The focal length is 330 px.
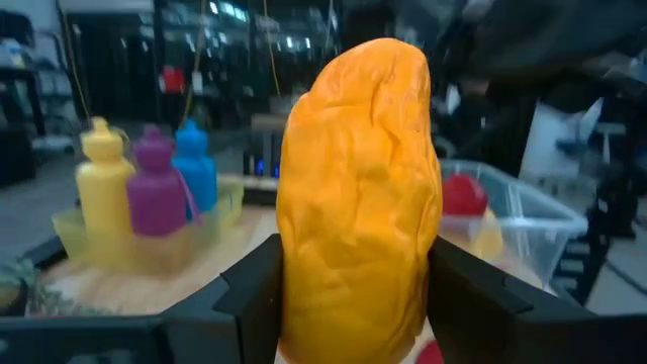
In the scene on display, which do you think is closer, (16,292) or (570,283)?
(16,292)

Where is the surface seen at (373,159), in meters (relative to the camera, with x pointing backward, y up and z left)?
(-0.084, 0.007, -0.012)

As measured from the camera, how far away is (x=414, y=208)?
8.4 centimetres

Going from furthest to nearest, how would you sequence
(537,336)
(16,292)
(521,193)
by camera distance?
(521,193), (16,292), (537,336)

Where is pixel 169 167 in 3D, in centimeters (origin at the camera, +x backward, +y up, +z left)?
(-43.8, 2.4, 21.0)

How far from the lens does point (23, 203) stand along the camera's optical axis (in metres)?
2.648

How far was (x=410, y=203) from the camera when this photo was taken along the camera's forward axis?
0.083 m

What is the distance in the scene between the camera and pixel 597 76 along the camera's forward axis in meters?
0.205

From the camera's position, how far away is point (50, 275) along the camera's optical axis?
1.438ft

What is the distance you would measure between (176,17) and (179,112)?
122.3 centimetres

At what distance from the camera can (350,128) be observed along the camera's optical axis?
88mm

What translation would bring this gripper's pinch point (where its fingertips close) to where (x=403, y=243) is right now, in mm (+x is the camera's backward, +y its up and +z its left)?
(29, 5, -9)

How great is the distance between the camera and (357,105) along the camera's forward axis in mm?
91

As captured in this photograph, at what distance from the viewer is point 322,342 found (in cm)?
8.3

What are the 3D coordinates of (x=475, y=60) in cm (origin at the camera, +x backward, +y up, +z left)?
(-20.0, 7.7, -9.2)

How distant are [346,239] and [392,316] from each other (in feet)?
0.074

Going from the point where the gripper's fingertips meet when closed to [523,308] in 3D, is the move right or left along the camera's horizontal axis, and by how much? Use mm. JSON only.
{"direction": "right", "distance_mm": 26}

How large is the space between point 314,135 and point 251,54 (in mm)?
4699

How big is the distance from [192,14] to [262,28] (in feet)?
3.036

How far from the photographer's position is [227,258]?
0.509 m

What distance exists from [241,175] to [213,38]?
84.31 inches

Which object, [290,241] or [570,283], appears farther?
[570,283]

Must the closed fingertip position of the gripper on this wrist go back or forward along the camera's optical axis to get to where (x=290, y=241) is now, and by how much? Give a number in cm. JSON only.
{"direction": "back", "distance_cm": 2.2}

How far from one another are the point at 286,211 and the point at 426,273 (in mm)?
42

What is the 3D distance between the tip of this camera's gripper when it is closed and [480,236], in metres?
0.284

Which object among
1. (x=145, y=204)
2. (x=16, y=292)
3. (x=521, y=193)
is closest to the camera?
(x=16, y=292)

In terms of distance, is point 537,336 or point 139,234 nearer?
point 537,336
